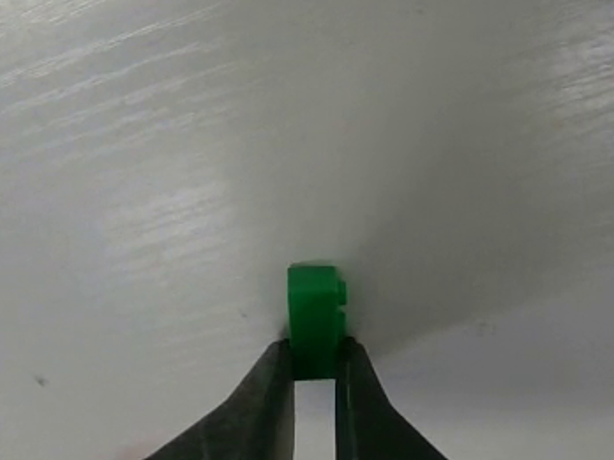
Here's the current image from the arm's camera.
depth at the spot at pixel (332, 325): 13.7 centimetres
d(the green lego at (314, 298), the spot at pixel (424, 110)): 4.2 centimetres
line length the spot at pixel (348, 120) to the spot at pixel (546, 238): 4.4 centimetres
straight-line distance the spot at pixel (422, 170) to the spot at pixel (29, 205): 7.4 centimetres
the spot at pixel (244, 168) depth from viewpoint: 12.6 centimetres
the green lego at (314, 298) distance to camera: 13.4 centimetres
